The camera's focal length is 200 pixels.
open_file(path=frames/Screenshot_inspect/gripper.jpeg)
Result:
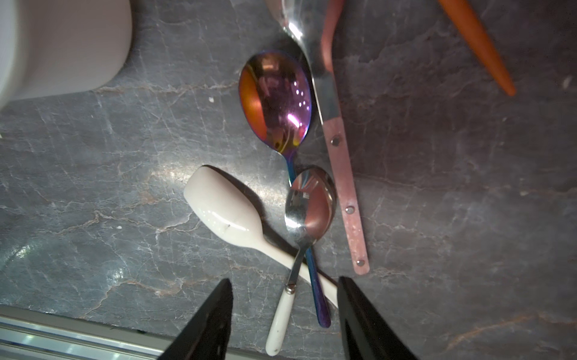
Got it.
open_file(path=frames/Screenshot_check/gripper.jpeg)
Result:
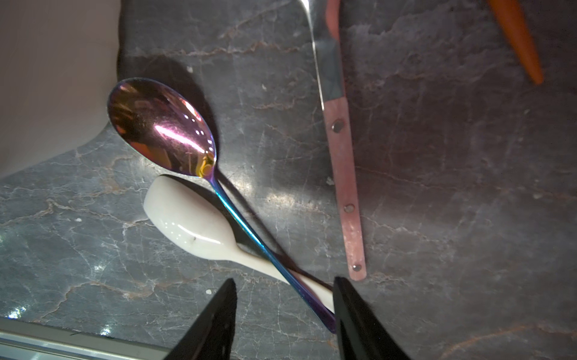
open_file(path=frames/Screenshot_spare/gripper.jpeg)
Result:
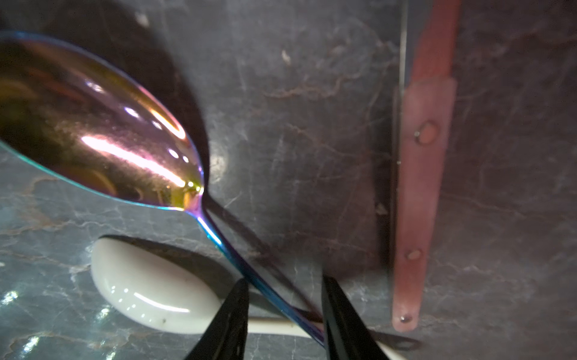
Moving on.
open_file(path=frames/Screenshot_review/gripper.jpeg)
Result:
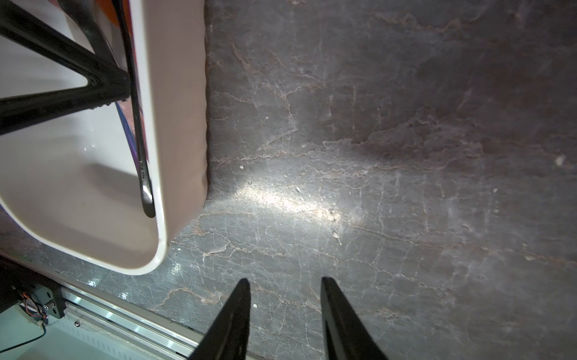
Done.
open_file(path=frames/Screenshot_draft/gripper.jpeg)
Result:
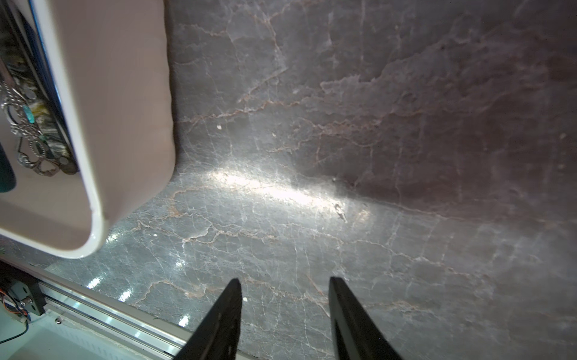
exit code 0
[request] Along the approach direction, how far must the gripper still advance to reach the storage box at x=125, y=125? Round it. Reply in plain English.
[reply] Looking down the gripper's axis, the fingertips are behind the storage box at x=125, y=125 by 0.04m.
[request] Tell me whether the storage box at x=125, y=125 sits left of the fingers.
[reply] Yes.
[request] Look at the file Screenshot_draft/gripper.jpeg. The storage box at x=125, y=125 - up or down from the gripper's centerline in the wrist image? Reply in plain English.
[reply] In image space, the end effector points at the storage box at x=125, y=125 after moving up.
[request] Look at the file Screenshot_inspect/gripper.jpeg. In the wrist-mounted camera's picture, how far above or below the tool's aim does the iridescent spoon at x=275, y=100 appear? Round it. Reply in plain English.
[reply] In the end effector's frame, the iridescent spoon at x=275, y=100's up/down displacement from the approach line is 0.07m up.
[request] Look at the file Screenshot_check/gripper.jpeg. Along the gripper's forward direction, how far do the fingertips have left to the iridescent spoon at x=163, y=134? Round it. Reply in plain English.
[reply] The along-axis distance from the fingertips to the iridescent spoon at x=163, y=134 works out to 0.04m.
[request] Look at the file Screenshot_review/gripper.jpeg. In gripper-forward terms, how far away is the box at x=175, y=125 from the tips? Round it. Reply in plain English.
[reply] The forward distance from the fingertips along the gripper's pointing direction to the box at x=175, y=125 is 0.06m.
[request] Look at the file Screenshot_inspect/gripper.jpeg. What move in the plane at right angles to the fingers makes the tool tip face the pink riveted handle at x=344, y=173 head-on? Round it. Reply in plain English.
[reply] Aiming the tool tip at the pink riveted handle at x=344, y=173 without moving forward requires 0.04m to the right and 0.03m up.
